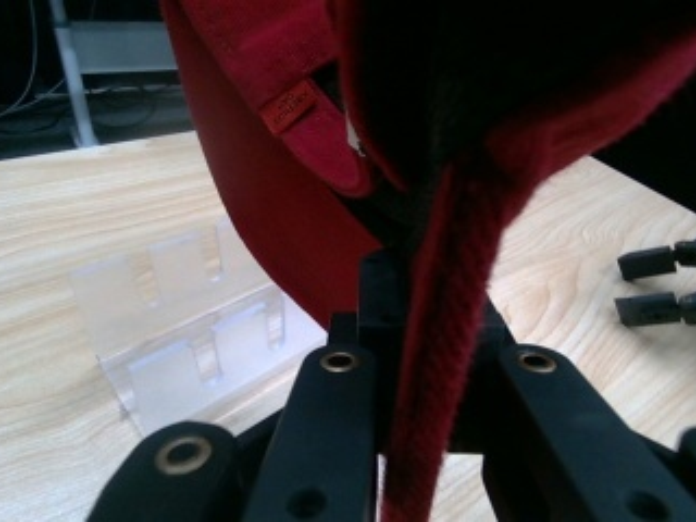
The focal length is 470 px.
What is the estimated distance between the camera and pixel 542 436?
0.195ft

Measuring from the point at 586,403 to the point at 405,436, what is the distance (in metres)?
0.026

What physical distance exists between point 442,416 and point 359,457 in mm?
19

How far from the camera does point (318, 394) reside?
0.068m

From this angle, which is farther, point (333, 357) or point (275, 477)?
point (333, 357)

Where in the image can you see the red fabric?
[272,205]

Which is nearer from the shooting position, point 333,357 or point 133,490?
point 133,490

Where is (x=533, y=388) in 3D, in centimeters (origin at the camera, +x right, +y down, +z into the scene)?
(2.7, 1.9, 6.9)

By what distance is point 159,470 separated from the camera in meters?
0.056

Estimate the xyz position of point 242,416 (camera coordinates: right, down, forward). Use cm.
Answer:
(-7.5, 11.1, 33.7)

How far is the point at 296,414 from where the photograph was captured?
0.064 metres

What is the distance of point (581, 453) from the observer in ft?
0.182

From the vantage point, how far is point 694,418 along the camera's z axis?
0.386 meters

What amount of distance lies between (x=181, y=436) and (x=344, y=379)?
0.024m

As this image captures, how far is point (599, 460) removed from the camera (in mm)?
54

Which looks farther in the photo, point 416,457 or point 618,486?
point 416,457

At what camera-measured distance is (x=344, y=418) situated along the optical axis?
6.3 centimetres
